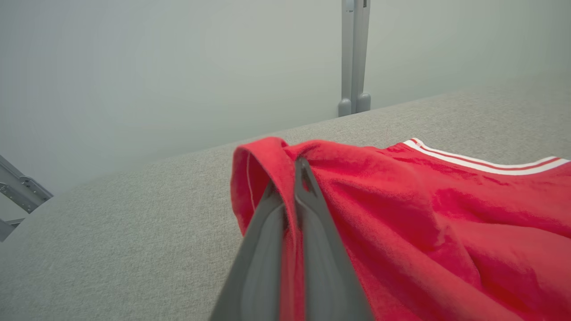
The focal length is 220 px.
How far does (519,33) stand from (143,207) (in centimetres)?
100.4

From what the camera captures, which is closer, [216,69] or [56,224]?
[56,224]

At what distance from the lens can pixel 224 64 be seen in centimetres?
52.3

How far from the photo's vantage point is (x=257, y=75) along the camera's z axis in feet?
1.81

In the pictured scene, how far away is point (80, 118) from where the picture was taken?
0.54m

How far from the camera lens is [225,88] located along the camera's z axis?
0.56m

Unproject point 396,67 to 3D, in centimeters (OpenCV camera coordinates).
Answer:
(31.7, -24.1, 61.0)

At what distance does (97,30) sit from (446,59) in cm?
87.1

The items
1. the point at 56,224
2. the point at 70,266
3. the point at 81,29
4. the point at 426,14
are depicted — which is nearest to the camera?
the point at 70,266

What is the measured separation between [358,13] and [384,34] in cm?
9.1

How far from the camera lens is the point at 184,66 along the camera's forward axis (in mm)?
512

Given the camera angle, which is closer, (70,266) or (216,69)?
(70,266)

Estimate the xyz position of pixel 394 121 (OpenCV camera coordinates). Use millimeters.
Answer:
(162, -47, 319)

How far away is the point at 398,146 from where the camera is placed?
24.8 centimetres

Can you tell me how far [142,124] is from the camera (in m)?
0.58

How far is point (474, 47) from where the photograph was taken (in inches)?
23.56

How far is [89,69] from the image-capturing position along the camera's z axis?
1.575 feet

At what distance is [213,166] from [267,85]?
33.8 centimetres

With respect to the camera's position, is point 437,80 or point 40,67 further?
point 437,80

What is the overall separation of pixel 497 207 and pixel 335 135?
0.19 meters

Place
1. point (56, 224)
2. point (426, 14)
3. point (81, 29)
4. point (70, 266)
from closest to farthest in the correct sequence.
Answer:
point (70, 266) → point (56, 224) → point (81, 29) → point (426, 14)

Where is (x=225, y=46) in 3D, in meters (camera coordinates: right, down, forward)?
(-0.135, -0.247, 0.500)

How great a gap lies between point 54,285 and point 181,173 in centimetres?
16.6
